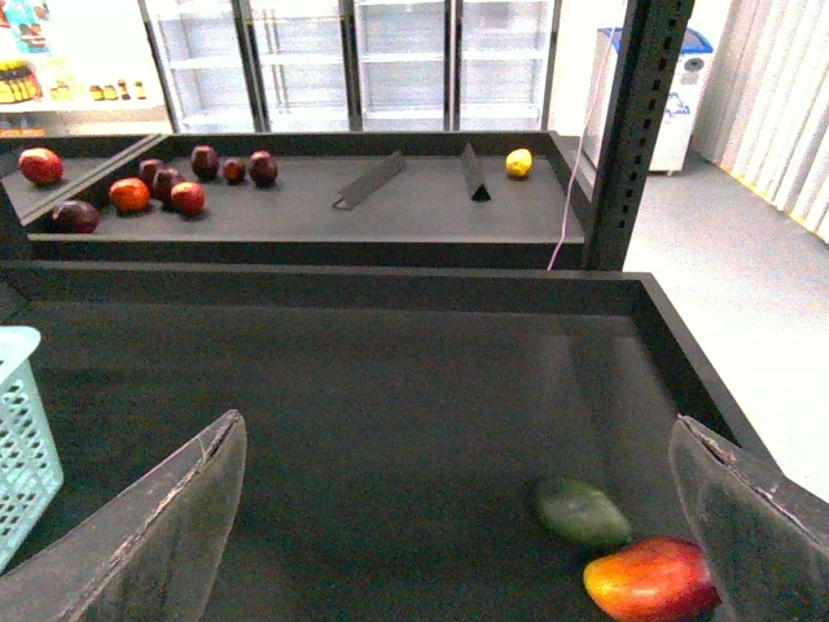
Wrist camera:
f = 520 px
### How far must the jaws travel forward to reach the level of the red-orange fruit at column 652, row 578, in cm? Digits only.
19

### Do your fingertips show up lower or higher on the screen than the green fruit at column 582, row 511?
higher

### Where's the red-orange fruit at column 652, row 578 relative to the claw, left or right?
right

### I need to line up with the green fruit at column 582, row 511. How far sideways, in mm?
150 to the right

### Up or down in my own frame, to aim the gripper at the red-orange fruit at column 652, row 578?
down

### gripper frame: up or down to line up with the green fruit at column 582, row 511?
down

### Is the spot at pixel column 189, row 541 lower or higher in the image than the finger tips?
lower

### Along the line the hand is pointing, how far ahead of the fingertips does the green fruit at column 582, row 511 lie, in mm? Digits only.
255

